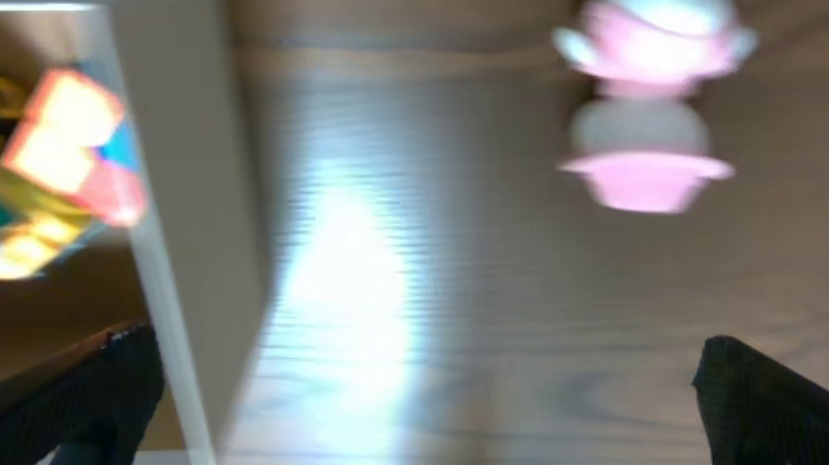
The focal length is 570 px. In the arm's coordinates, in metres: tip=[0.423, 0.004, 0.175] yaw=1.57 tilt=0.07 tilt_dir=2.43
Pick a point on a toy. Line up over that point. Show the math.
Toy: pixel (665, 41)
Spot straight below the gripper: (407, 93)
Gap right in the image ≈ 0.098 m
Gap up in the image ≈ 0.032 m
Image right, in the arm's axes = (cos(yaw), sin(yaw)) = (cos(1.57), sin(1.57)) = (0.001, 1.000)
Image up, in the arm's axes = (-sin(yaw), cos(yaw)) = (-1.000, 0.001)
Move = gap right * image right + gap up * image up = 0.098 * (0.001, 1.000) + 0.032 * (-1.000, 0.001) = (-0.032, 0.098) m
New position = tip + move = (0.423, 0.004) + (-0.032, 0.098) = (0.391, 0.102) m
Length of the move = sqrt((-0.032)^2 + 0.098^2) = 0.103 m
Lined up to begin with (within 0.02 m)? 0.103 >= 0.02, so no
